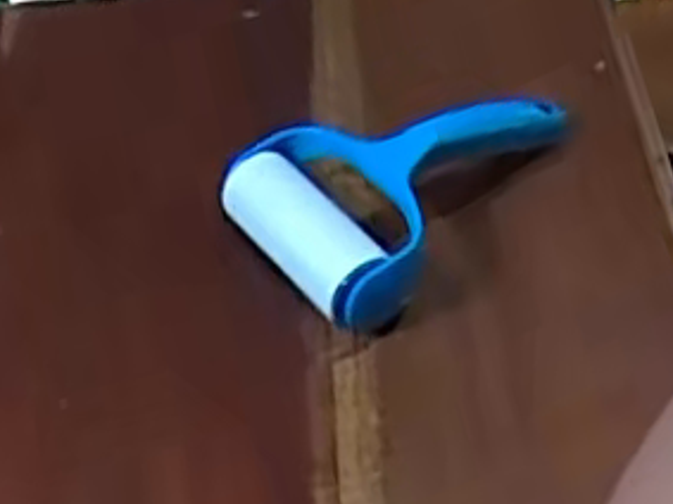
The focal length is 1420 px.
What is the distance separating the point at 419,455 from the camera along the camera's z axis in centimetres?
64.8

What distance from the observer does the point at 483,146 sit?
2.498ft

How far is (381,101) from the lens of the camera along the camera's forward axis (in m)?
0.910

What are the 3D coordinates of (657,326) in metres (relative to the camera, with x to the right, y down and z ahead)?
(0.156, 0.036, 0.686)

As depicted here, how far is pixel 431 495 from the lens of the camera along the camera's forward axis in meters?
0.636

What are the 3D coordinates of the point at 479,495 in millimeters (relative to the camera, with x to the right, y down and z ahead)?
(63, 108, 635)

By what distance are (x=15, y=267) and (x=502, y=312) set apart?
26.3 centimetres

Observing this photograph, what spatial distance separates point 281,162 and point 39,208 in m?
0.156

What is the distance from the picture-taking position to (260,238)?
0.723 m

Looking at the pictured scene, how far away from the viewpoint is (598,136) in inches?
33.43

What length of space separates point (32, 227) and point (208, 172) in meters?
0.135

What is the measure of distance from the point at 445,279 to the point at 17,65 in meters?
0.308

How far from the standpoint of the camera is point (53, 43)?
0.897 metres

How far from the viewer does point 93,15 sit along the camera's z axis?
907 millimetres

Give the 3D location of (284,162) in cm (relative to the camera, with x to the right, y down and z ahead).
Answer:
(-2.7, -4.7, 74.2)

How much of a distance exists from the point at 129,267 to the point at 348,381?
18.9 centimetres

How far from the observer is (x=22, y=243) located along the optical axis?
77.8 cm

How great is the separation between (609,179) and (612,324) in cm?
17.1
